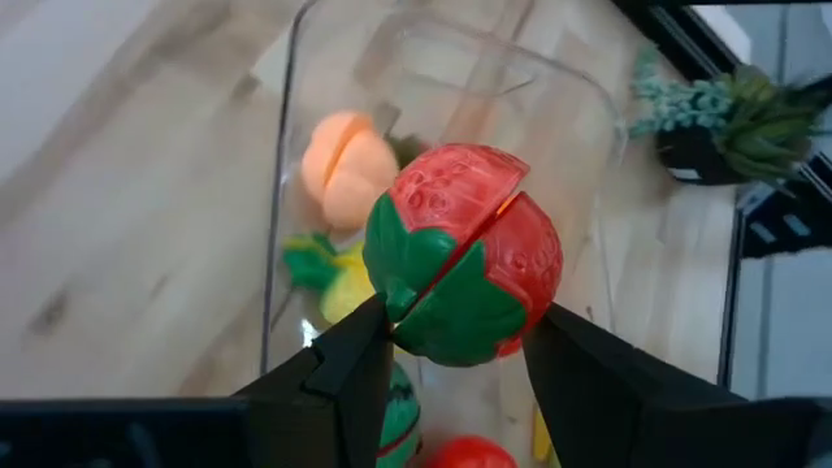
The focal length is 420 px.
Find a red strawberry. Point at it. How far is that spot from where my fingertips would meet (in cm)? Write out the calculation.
Where the fingertips would meet: pixel (458, 311), depth ≈ 11.0 cm
Red strawberry: pixel (464, 271), depth ≈ 8.1 cm
Ahead = object depth - fingertip depth = 8.1 - 11.0 = -2.9 cm
Right of the fingertips ≈ -0.1 cm
Down from the fingertips ≈ -1.3 cm
Straight-line distance = √(ahead² + right² + down²) = √((-2.9)² + (-0.1)² + (-1.3)²) = 3.2 cm
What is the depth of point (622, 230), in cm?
36.0
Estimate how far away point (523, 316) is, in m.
0.084
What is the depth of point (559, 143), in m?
0.349
